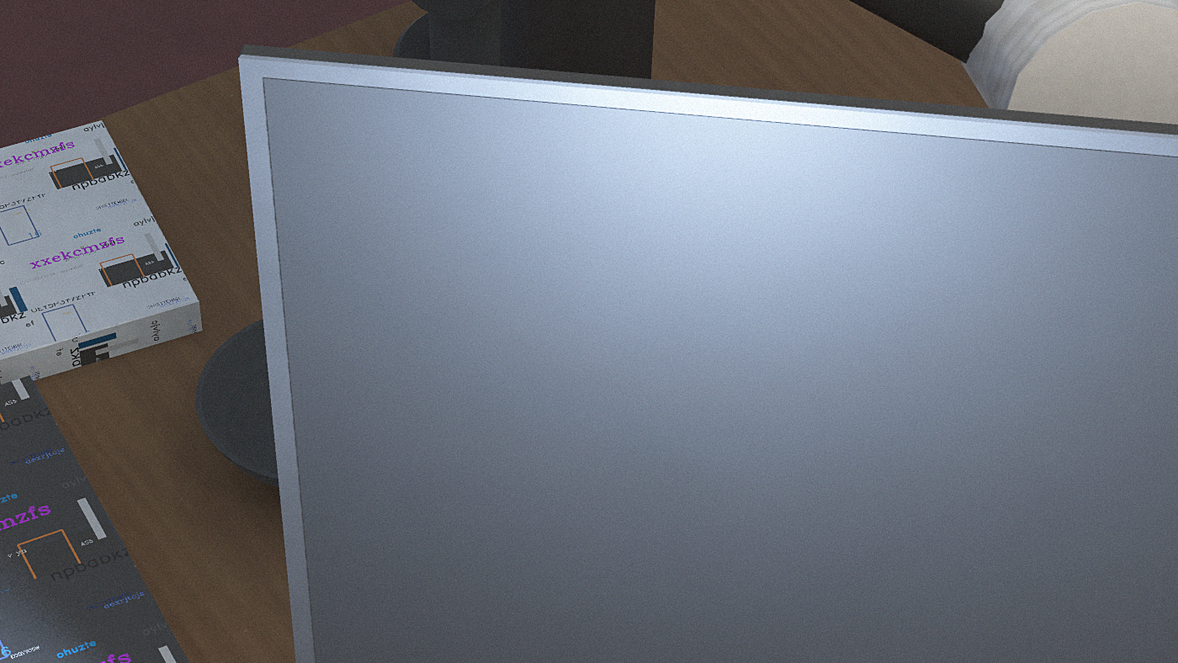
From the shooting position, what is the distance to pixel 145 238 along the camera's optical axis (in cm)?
201.4

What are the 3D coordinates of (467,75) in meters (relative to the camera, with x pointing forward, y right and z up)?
(1.372, -0.044, 0.093)

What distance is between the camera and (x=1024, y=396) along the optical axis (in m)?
1.437

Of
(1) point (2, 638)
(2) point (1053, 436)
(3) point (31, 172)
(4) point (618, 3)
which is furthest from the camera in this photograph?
(3) point (31, 172)

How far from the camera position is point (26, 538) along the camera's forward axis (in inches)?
72.41

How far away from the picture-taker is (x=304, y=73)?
1382 millimetres

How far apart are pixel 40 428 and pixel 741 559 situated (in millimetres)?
504

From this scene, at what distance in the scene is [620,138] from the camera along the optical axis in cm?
138.0

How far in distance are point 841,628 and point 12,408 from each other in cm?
54.3

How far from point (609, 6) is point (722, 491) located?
20.5 centimetres

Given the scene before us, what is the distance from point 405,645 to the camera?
1587mm

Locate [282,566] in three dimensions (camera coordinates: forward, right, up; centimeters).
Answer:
(186.8, -15.1, -11.6)

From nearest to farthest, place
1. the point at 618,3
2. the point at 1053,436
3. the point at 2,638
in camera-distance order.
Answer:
the point at 1053,436, the point at 618,3, the point at 2,638

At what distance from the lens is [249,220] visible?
2058 millimetres

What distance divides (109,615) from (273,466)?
5.79 inches

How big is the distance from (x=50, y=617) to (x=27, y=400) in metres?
0.152

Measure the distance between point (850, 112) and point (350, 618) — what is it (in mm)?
356

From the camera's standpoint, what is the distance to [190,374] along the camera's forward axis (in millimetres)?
1969

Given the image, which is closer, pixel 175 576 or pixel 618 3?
pixel 618 3

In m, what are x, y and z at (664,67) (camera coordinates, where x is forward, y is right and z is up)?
(2.150, 0.043, 0.150)

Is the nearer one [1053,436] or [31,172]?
[1053,436]

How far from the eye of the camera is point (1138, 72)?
148.1cm

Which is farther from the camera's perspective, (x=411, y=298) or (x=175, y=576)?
(x=175, y=576)
